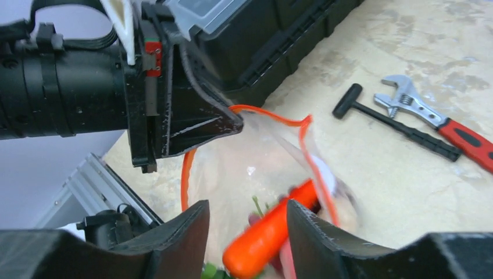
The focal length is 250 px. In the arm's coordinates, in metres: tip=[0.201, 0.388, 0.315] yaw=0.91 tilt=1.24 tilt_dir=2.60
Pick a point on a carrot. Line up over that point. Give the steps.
Carrot: at (252, 249)
Going straight down, the gripper lands at: (305, 248)
Offset right in the image ≈ -0.042 m
Offset up in the image ≈ -0.011 m
Image right, in the arm's axes = (cos(yaw), sin(yaw)) = (cos(0.91), sin(0.91)) = (0.614, 0.790)
Image up, in the arm's axes = (-sin(yaw), cos(yaw)) = (-0.790, 0.614)
Move = offset right × image right + offset up × image up = -0.042 × (0.614, 0.790) + (-0.011) × (-0.790, 0.614) = (-0.017, -0.040) m
Goal = tip + move = (0.201, 0.388) + (-0.017, -0.040) = (0.184, 0.348) m
Length of the move = √((-0.017)² + (-0.040)²) = 0.043 m
Lined up already (within 0.02 m)? 0.043 ≥ 0.02, so no
